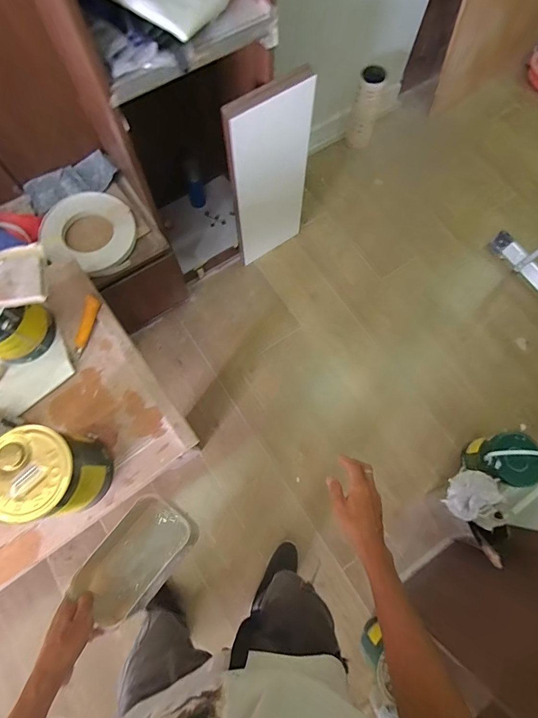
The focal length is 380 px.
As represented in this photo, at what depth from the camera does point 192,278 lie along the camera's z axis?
155.7 cm

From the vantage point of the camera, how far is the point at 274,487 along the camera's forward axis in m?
1.366

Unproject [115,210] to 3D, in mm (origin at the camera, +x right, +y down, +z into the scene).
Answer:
(-475, -461, 1173)

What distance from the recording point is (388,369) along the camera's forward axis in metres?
1.511

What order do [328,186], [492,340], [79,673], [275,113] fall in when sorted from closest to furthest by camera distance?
1. [275,113]
2. [79,673]
3. [492,340]
4. [328,186]

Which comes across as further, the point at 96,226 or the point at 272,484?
the point at 272,484

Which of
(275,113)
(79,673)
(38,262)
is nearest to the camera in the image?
(38,262)

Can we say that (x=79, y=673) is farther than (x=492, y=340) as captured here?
No

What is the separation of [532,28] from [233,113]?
1.787 m

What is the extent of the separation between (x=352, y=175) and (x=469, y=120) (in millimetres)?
645

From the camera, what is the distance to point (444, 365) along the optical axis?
1530 mm

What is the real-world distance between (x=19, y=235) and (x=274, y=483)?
1143 mm

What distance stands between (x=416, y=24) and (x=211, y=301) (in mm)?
1473

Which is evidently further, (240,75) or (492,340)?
(492,340)

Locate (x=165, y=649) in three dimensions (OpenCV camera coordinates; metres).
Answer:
(-0.174, 0.489, 0.636)

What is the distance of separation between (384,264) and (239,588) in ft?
4.609

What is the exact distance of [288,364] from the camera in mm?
1520

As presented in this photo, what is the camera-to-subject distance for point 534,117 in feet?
6.317

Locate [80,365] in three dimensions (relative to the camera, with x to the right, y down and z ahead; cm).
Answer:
(-45.9, 1.5, 92.2)

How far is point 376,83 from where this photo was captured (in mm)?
1567

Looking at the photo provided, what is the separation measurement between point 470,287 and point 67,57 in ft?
5.404

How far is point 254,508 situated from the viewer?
4.454 feet

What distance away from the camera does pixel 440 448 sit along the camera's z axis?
4.611 feet
